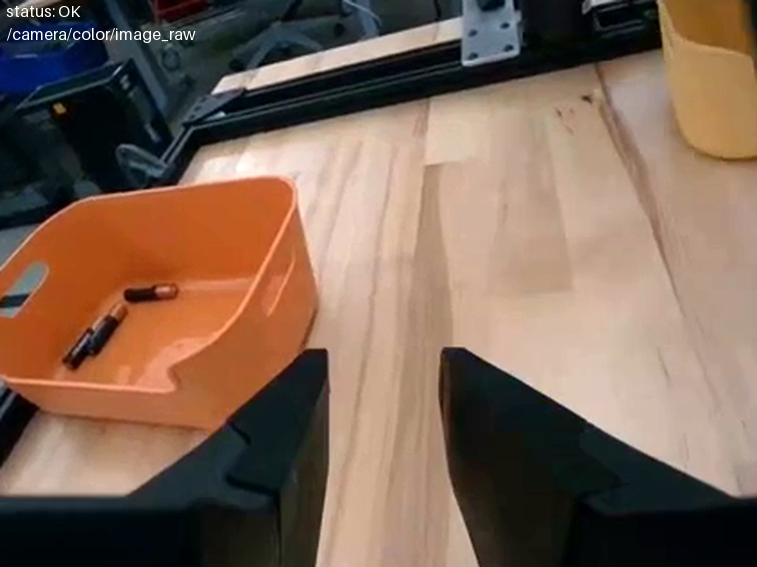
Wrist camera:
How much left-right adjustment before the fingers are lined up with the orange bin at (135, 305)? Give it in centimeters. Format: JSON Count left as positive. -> {"left_cm": 15.4}
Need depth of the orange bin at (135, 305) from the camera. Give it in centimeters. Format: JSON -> {"estimate_cm": 43.2}
